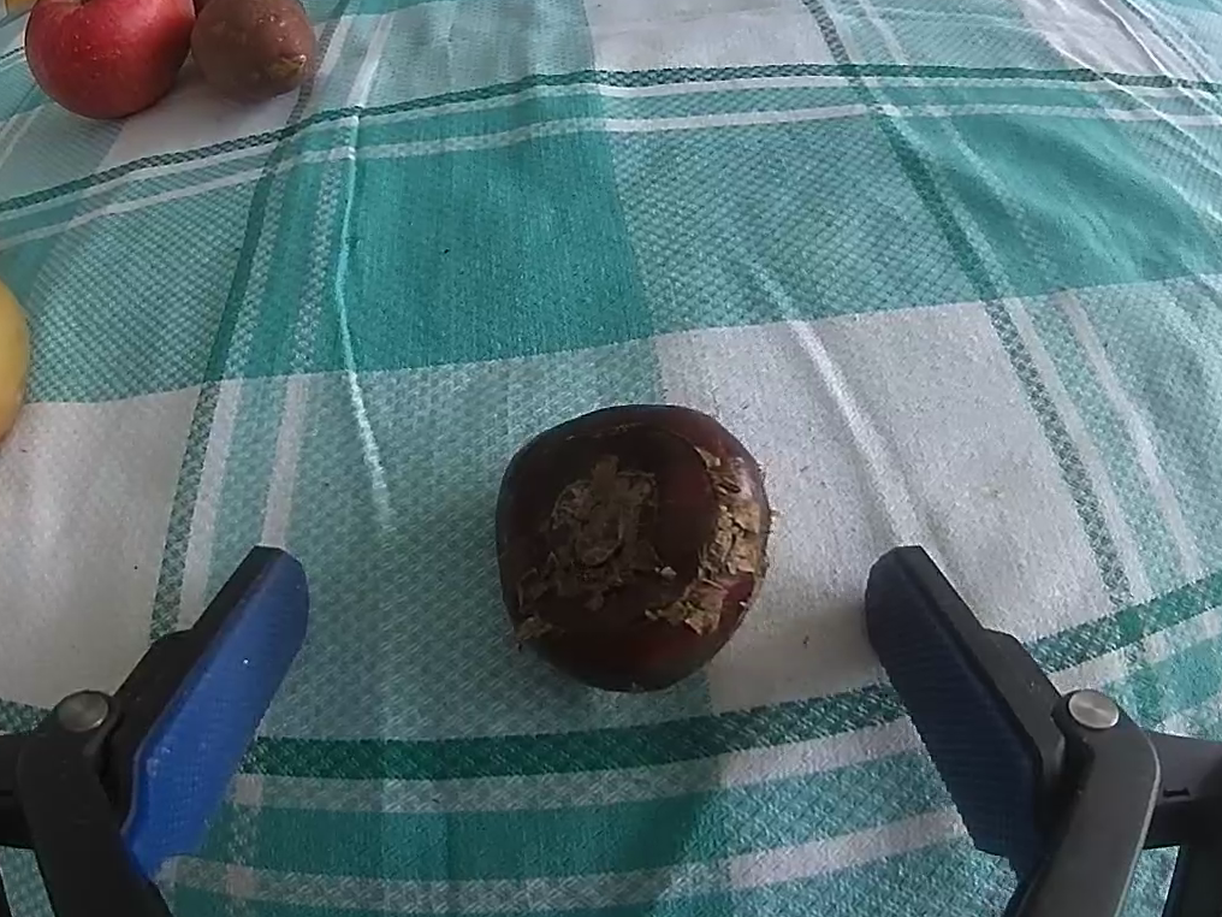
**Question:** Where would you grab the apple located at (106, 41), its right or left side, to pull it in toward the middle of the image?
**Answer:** right

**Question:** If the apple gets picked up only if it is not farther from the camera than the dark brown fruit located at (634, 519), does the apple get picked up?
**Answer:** no

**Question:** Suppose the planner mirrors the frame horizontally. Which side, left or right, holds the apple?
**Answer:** right

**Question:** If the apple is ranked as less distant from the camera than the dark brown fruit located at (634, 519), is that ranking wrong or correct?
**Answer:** wrong

